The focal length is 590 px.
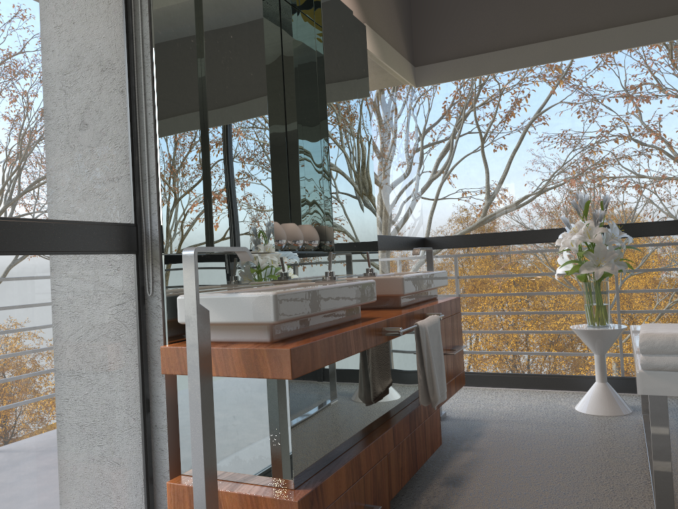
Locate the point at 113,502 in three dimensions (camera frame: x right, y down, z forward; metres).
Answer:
(-1.94, 2.19, 5.06)

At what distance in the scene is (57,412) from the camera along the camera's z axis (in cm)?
514

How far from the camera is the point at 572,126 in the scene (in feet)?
18.9

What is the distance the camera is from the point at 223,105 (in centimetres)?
210

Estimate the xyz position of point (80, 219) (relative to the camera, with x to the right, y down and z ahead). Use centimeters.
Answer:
(-217, -25, 492)

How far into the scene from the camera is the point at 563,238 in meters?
3.41

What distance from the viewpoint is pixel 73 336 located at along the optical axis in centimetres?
528

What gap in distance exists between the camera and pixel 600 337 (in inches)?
130

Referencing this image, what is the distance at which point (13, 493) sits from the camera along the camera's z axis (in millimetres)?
5291

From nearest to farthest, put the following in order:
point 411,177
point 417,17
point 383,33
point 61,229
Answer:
point 61,229
point 383,33
point 417,17
point 411,177

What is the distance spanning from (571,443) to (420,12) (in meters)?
3.10

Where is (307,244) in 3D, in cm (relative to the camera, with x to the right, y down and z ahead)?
(-15, -2, 276)

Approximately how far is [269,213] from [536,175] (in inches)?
170

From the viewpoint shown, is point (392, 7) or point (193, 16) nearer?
point (193, 16)

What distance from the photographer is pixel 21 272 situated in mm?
3201

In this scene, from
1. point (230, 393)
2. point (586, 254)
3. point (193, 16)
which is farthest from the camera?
point (586, 254)

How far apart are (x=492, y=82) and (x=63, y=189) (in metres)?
4.58

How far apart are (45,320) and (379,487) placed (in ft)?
7.10

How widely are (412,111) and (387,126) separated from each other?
48.6 inches

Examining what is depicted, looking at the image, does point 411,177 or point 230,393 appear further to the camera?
point 411,177

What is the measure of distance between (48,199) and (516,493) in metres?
5.14

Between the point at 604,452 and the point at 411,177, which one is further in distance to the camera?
the point at 411,177

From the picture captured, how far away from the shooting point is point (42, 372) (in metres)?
6.15
